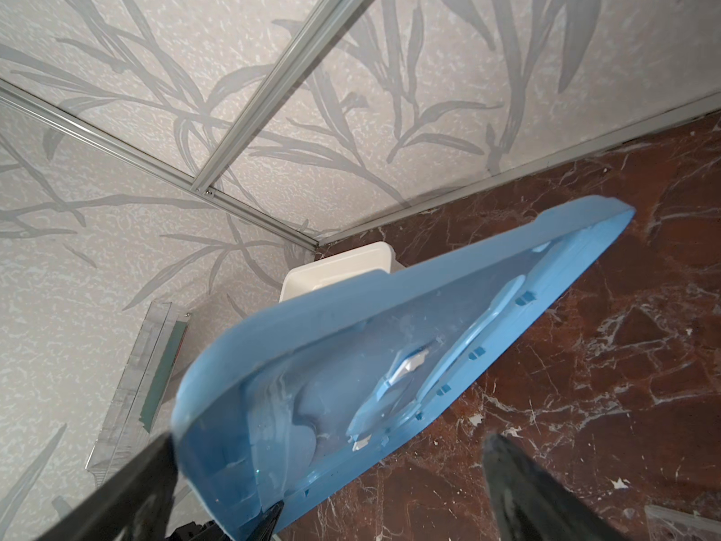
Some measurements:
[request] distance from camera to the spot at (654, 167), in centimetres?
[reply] 42.2 cm.
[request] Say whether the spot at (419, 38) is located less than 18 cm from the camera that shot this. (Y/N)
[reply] N.
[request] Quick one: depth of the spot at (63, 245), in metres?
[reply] 0.595 m.
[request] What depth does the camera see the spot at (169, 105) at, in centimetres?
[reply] 55.4 cm.
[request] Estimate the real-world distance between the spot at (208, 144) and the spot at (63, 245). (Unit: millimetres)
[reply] 377 mm.
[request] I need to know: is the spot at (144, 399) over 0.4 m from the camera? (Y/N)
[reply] Y.
